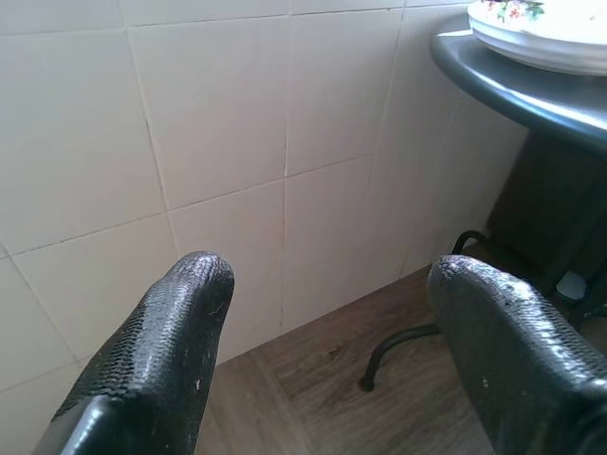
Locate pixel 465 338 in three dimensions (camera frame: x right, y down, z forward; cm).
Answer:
(3.5, 2.5, 8.6)

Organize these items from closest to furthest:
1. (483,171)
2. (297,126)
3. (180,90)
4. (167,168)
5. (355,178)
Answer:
(180,90) → (167,168) → (297,126) → (355,178) → (483,171)

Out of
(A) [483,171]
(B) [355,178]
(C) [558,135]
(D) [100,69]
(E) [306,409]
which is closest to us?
(C) [558,135]

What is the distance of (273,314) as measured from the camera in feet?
2.788

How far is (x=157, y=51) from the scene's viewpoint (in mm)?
413

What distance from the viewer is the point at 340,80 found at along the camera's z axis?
563 millimetres

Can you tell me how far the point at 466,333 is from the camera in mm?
85

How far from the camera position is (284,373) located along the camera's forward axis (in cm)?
84.9

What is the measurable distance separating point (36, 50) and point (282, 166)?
332mm

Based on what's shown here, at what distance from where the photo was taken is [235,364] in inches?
33.70

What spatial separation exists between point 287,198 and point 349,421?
0.483 meters

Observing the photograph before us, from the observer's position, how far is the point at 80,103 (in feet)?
1.321

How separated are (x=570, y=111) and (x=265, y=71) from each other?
0.341 meters

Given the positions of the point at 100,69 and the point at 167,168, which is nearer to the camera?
the point at 100,69

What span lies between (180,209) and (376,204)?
0.410 meters

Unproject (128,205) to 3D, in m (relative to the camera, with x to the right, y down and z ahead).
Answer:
(-0.235, -0.028, 0.503)

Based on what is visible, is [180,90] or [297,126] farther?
[297,126]

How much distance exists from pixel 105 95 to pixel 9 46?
3.37 inches

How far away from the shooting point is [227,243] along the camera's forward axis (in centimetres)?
63.7

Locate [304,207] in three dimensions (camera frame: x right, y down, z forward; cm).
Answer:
(-0.5, -3.5, 68.8)

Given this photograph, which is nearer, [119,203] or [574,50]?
[574,50]

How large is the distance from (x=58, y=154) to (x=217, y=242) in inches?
10.41

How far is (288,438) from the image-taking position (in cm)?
75.0
